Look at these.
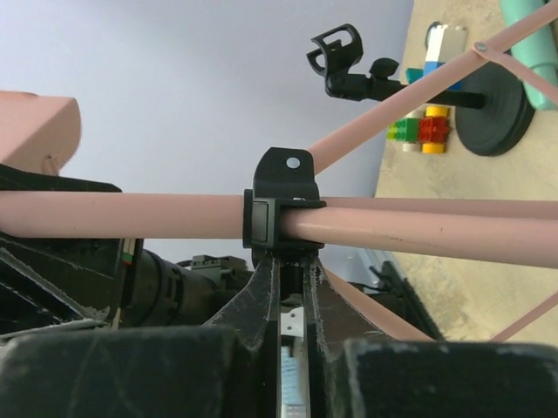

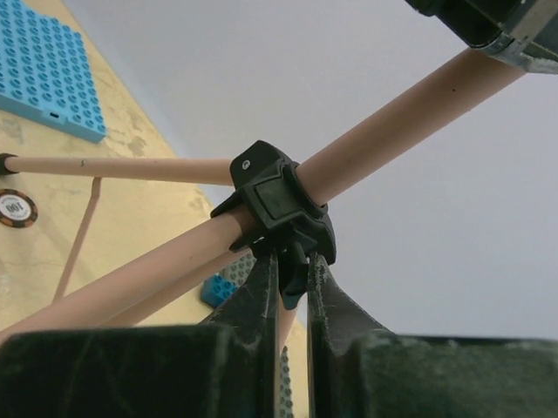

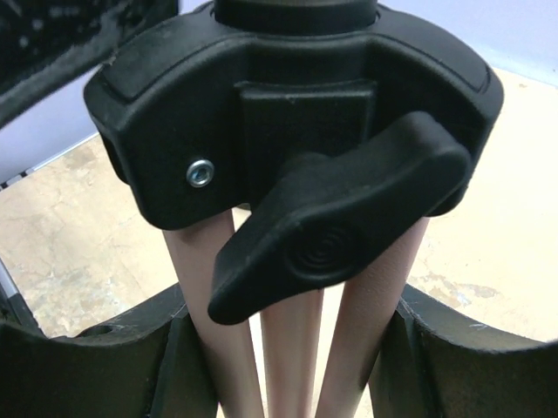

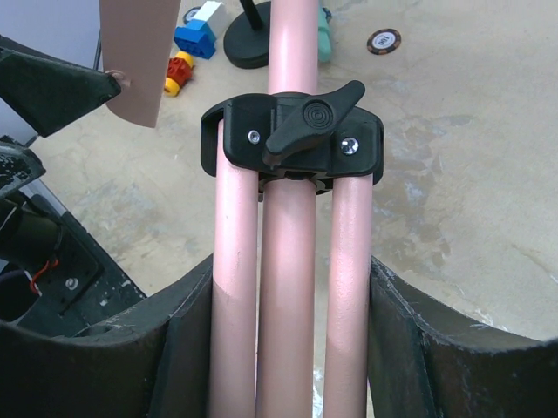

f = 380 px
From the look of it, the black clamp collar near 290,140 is 105 millimetres from the camera.
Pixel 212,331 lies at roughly 109 millimetres from the camera.
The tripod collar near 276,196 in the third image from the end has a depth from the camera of 145 millimetres.
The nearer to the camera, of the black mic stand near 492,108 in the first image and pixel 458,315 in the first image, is the black mic stand near 492,108 in the first image.
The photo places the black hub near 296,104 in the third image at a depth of 56 millimetres.
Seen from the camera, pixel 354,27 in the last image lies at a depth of 475 millimetres.
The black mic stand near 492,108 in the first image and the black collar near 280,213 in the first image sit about 340 millimetres from each other.
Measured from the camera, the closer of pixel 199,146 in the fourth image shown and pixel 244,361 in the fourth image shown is pixel 244,361 in the fourth image shown.
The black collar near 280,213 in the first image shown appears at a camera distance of 139 millimetres.
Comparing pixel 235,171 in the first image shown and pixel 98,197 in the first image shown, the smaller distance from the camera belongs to pixel 98,197 in the first image shown.
